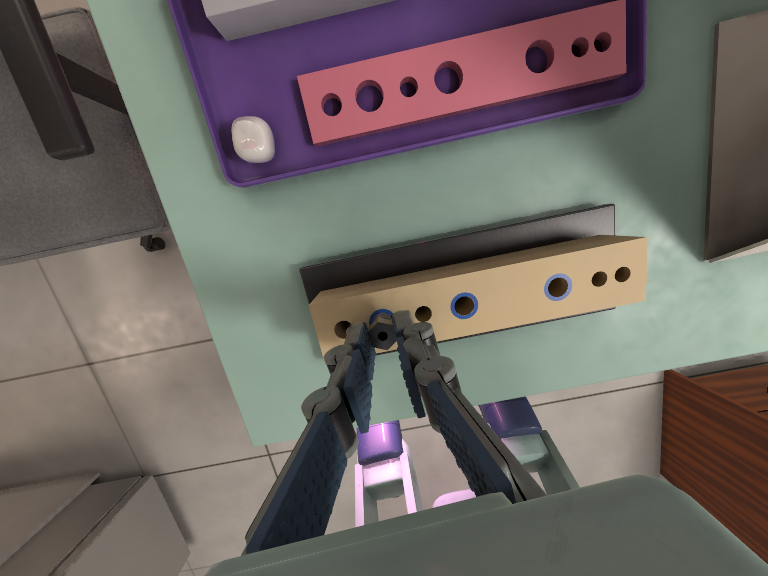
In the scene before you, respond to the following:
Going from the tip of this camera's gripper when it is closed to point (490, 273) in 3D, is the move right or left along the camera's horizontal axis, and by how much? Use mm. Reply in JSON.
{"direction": "right", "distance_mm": 78}

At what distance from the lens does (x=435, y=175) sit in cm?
23.8

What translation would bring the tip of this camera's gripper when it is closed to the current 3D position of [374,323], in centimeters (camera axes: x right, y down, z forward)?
(-0.6, -1.2, 1.5)

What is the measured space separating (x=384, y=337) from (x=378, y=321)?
1.4cm

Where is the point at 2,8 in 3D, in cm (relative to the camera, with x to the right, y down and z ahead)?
(-48.9, -35.8, 35.2)

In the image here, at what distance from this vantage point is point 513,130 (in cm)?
23.1

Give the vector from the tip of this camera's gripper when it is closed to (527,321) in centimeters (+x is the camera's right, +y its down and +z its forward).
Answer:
(10.9, -1.0, 4.2)

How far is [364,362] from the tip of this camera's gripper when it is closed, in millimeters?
17

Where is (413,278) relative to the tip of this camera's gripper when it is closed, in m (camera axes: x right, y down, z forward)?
(0.024, -0.043, 0.053)

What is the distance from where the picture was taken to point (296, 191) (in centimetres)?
23.9

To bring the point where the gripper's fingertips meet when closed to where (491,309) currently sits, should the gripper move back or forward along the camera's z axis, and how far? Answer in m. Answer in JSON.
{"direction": "forward", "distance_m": 0.040}

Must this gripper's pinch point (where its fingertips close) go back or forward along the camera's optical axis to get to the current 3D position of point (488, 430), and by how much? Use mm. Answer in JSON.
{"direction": "back", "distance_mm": 87}

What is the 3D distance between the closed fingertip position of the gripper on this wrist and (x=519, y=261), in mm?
120

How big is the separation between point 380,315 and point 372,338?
25 millimetres

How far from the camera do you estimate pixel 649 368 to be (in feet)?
0.936

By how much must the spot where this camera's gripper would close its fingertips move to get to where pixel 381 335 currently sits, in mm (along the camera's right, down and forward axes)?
(-1, -3, 22)

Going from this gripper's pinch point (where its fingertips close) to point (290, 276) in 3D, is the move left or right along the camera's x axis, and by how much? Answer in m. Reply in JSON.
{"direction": "left", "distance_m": 0.087}

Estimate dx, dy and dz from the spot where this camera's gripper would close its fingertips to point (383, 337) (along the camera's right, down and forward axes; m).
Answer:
(0.000, -0.002, 0.019)

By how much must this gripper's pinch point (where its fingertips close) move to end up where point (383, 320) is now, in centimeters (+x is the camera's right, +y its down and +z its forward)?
(0.0, -1.4, 1.5)

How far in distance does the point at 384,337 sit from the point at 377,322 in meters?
0.014
